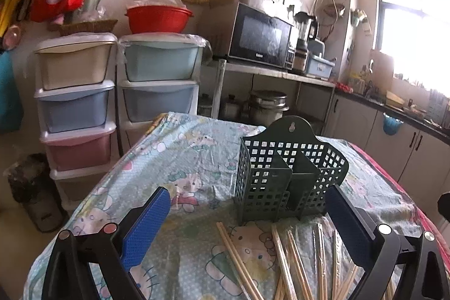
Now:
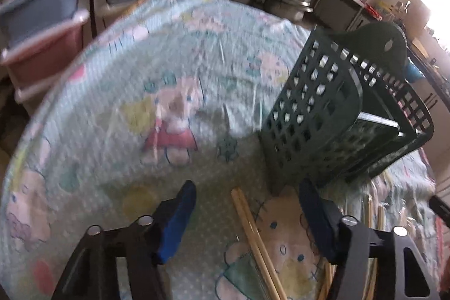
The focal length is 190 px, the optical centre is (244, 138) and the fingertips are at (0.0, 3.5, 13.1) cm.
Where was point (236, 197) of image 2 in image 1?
[218, 225]
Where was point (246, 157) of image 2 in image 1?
[224, 207]
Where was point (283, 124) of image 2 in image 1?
[239, 187]
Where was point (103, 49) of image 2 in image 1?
[140, 155]
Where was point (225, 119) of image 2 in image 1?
[213, 192]
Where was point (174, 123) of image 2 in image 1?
[186, 193]
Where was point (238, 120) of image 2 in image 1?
[221, 192]
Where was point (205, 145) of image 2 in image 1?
[202, 203]
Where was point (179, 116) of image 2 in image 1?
[189, 191]
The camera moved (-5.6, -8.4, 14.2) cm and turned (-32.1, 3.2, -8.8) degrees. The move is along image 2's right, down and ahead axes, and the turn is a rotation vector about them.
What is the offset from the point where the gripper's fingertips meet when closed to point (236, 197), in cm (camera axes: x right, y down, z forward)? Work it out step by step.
Match in image 1: (218, 225)
Lens distortion: too large to triangulate
Depth ≈ 15.0 cm
Right of the camera ≈ -0.7 cm
Down from the camera ≈ 4.8 cm
From the fingertips = (right, down, depth) - fingertips = (-0.7, 4.8, 15.0) - (0.0, 3.5, 13.1) = (-0.7, 1.3, 1.9) cm
Between the fingers? no
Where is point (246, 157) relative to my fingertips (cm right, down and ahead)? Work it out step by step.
Match in image 1: (224, 207)
Lens distortion: too large to triangulate
Depth ≈ 17.4 cm
Right of the camera = (x - centre x) × depth / focal length = (246 - 244) × 17.4 / 190 = 0.2 cm
Down from the camera = (y - centre y) × depth / focal length = (157 - 138) × 17.4 / 190 = 1.7 cm
From the fingertips = (right, down, depth) - fingertips = (0.2, 1.7, 17.4) - (0.0, 3.5, 13.1) = (0.2, -1.8, 4.3) cm
Between the fingers? no
